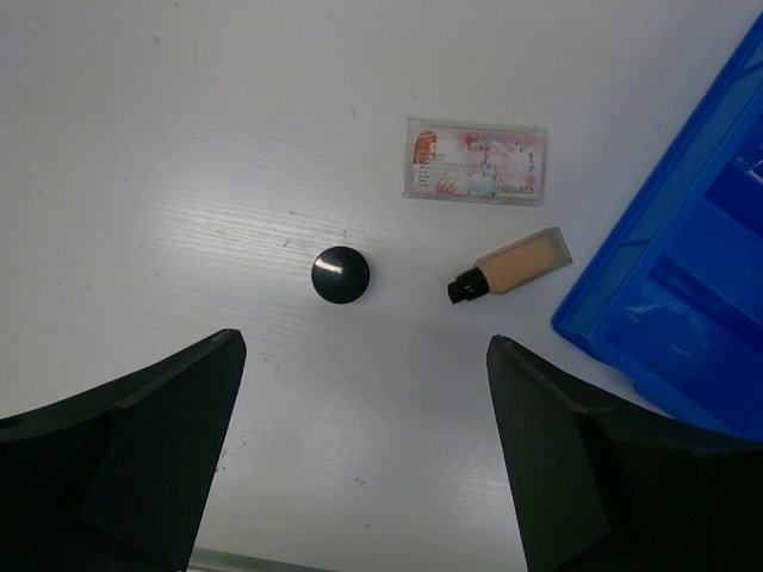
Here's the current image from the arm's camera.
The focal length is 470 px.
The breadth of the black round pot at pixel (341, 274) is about 2 inches.
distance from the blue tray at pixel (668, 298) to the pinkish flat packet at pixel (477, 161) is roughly 8 inches
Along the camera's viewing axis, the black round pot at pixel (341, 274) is 14 inches out.
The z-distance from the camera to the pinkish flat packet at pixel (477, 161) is 15 inches.
